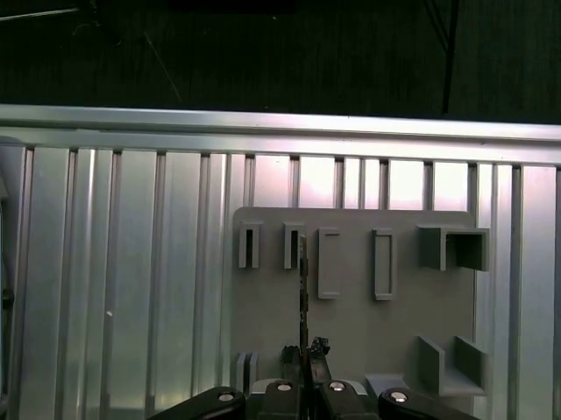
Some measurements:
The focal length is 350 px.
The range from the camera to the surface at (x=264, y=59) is 111.2 centimeters.
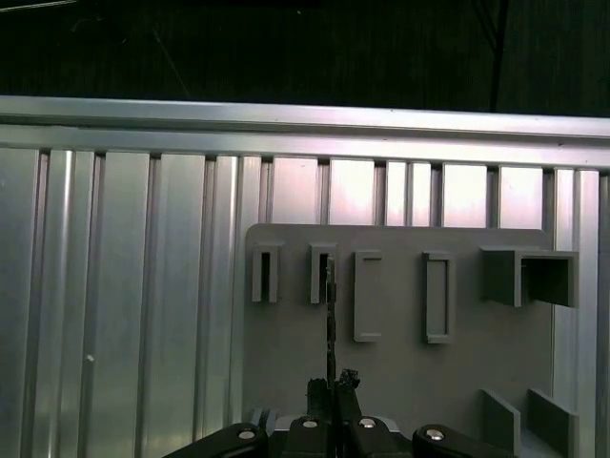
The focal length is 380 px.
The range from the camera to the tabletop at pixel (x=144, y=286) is 25.9 centimeters.
